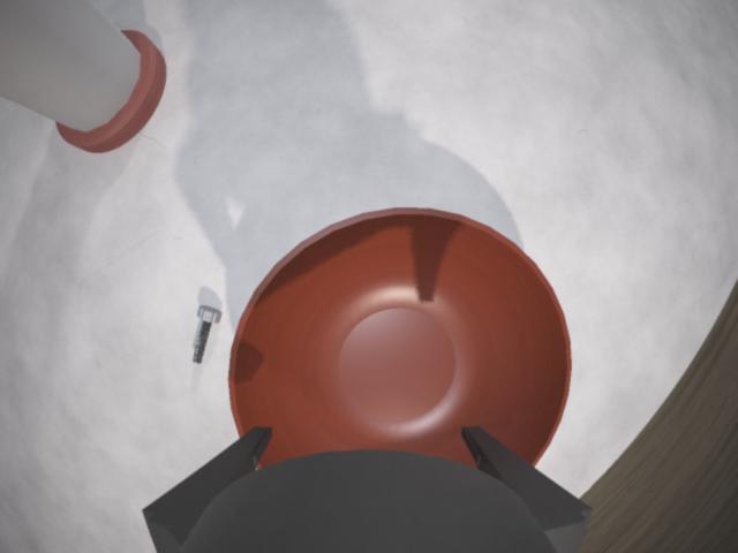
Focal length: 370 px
the depth at the bowl near (401, 341)?
Answer: approx. 0.208 metres
Depth of the bolt near (208, 318) from the viewer?
Answer: approx. 0.192 metres
How far off is the spot at pixel (122, 388) from whoever took this picture?
Answer: approx. 0.203 metres
Find the depth of the spot at pixel (385, 444).
Answer: approx. 0.205 metres
How far is the spot at pixel (177, 295) from where the picture was taken?
Answer: approx. 0.204 metres
Give me the range from the camera to the spot at pixel (596, 250).
Answer: approx. 0.217 metres
What's the z-distance of the spot at pixel (531, 179) from the camera?
Answer: approx. 0.213 metres
